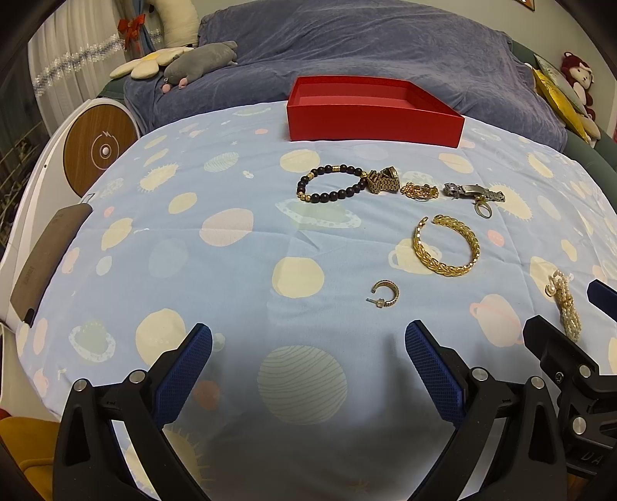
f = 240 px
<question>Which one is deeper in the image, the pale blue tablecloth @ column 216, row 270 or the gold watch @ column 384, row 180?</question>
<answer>The gold watch is the farther one.</answer>
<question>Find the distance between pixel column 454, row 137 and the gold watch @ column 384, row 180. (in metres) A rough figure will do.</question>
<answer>Around 0.17 metres, point to point.</answer>
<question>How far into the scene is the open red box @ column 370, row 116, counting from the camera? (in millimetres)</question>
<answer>It's about 248 millimetres away.</answer>
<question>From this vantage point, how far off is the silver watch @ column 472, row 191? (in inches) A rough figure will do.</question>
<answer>The depth is 8 inches.</answer>
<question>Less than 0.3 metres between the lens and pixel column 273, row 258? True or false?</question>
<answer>true</answer>
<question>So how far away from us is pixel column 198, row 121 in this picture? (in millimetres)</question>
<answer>Approximately 400 millimetres.</answer>
